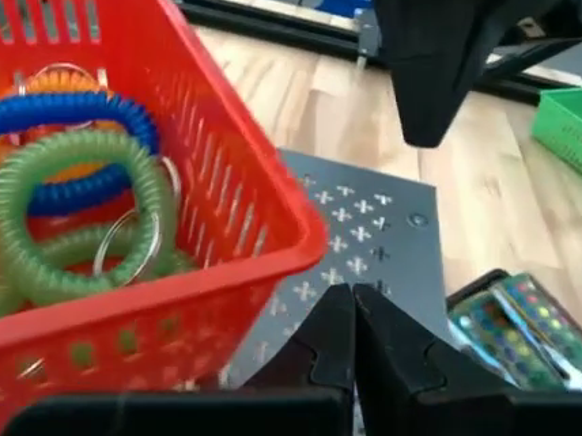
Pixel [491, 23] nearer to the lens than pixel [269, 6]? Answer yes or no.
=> Yes
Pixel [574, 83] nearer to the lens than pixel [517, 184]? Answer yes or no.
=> No
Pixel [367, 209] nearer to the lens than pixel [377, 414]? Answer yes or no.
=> No
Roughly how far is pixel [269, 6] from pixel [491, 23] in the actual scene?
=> ~629 mm
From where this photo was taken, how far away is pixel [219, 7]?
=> ~697 mm
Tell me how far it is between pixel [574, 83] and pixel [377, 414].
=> ~888 mm
